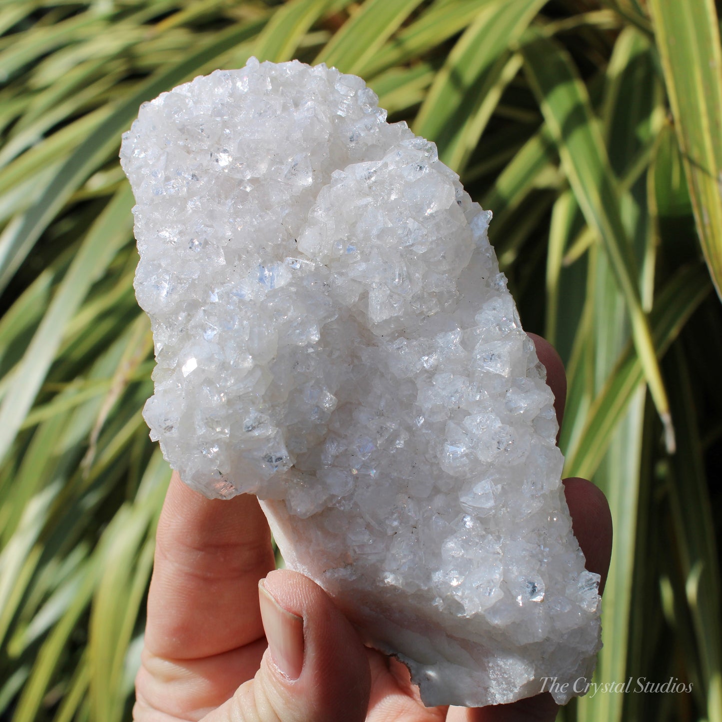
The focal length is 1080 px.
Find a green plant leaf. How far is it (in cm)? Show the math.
Position in the image: (595, 188)
Edge pixels: (540, 35), (673, 448)
Size in the image = sqrt((673 - 540)^2 + (448 - 35)^2) = 434 px
True size ≈ 14.0 cm
Depth = focal length * true size / size in the image = 1080 * 14.0 / 434 = 34.8 cm
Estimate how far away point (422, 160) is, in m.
0.250
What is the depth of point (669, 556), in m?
0.381
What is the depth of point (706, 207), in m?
0.302
